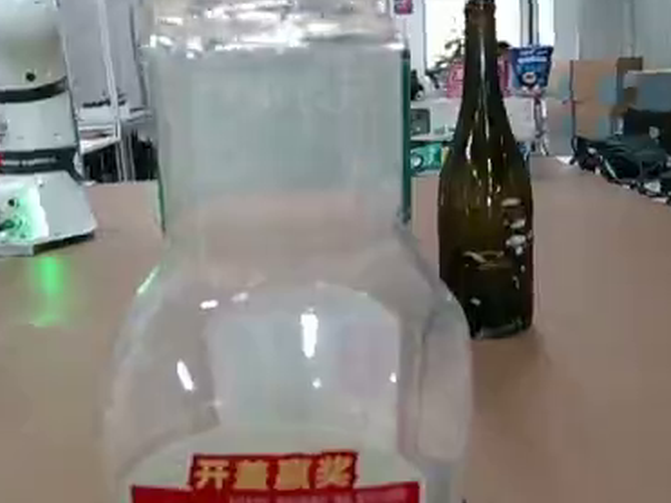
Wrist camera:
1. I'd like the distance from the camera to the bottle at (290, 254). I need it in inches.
4.2
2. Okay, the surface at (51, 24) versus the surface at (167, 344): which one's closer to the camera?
surface at (167, 344)
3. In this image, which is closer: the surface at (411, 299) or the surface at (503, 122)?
surface at (411, 299)
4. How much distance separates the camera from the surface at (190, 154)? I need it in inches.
4.2
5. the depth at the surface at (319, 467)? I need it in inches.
3.8
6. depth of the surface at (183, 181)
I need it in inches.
4.2
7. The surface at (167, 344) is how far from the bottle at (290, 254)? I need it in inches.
0.9
